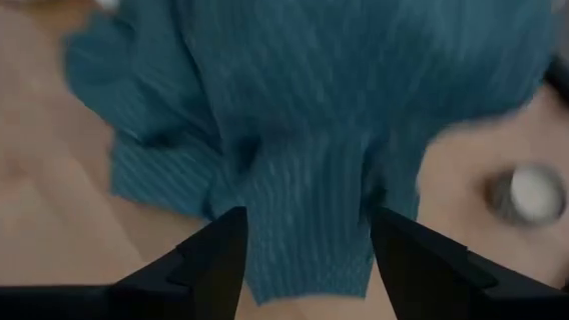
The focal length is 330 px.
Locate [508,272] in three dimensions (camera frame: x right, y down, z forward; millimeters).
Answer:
(43, 22, 62)

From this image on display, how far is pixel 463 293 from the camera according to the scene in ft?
0.199

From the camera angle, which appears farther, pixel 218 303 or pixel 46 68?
pixel 46 68

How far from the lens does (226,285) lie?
0.078 m

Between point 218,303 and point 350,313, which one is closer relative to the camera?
point 218,303

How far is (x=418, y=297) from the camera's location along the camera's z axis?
0.077 m

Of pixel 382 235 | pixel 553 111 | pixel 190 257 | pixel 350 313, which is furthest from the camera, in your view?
pixel 553 111

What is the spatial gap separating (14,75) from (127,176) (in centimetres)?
18.3

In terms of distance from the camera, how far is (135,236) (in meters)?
0.310

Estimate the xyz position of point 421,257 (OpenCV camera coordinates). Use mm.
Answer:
(32, 23, 75)

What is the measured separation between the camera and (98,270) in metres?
0.298

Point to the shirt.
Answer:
[337, 112]

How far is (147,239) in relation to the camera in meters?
0.310

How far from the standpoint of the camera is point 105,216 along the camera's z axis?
312mm

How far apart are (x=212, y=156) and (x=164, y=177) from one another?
50mm

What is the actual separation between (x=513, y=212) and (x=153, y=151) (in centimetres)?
37.0

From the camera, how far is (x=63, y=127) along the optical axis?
0.334m

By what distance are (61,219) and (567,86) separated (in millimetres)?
548
